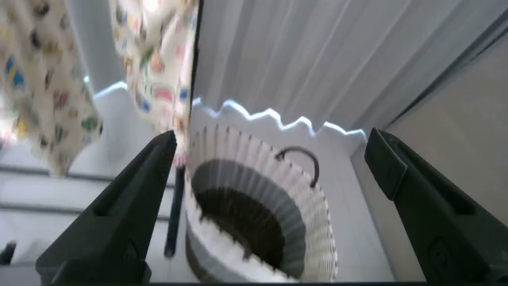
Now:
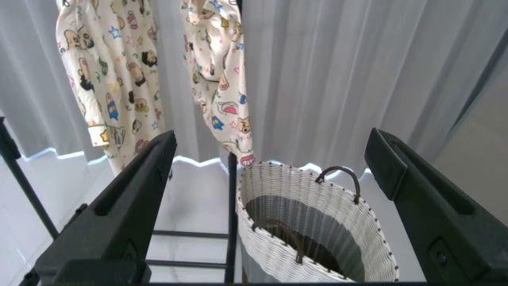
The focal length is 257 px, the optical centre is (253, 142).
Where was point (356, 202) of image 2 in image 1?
[312, 187]
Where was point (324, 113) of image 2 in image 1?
[296, 61]
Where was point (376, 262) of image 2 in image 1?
[319, 246]
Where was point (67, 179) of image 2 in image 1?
out of view
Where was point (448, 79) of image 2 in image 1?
[430, 48]
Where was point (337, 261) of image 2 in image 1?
[281, 228]
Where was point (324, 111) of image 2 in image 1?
[296, 59]
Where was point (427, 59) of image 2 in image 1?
[419, 22]
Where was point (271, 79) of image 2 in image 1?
[243, 12]
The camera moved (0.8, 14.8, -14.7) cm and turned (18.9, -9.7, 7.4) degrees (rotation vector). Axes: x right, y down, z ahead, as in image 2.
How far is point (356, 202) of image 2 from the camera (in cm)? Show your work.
In image 1: (312, 187)
Lens distortion: small
Without the rotation = (312, 187) rotated by (-18.9, 9.7, -7.4) degrees = (384, 276)
Shift in y = 276 − 202 = 74 px
Pixels from centre = 276 − 142 = 134 px
Depth = (focal length × move down − pixels from centre × move ahead) ÷ shift = (257 × 14.8 − 134 × (-14.7)) ÷ 74 = (3803.6 − (-1969.8)) ÷ 74 = 5773.4 ÷ 74 = 78.0 cm
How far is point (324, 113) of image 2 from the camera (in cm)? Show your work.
In image 1: (296, 61)
Lens distortion: small
Without the rotation = (296, 61) rotated by (-18.9, 9.7, -7.4) degrees = (334, 139)
Shift in y = 139 − 113 = 26 px
Pixels from centre = 139 − 142 = -3 px
Depth = (focal length × move down − pixels from centre × move ahead) ÷ shift = (257 × 14.8 − (-3) × (-14.7)) ÷ 26 = (3803.6 − 44.1) ÷ 26 = 3759.5 ÷ 26 = 144.6 cm
